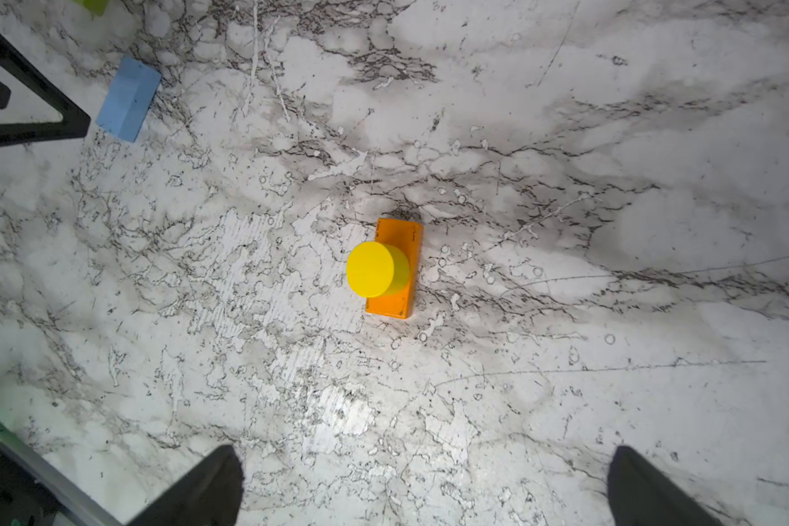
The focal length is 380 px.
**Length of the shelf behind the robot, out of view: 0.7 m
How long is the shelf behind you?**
0.7 m

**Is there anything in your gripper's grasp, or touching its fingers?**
No, the gripper isn't holding or touching any object.

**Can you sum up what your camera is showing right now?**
A yellow cylinder sits on an orange block on a scratched, marble-patterned surface, with a light blue block and part of a black object towards the upper left.

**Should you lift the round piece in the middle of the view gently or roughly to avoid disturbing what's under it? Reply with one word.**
Gently

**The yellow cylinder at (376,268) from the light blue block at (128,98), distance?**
About 267 millimeters.

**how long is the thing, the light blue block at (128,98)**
About 61 millimeters.

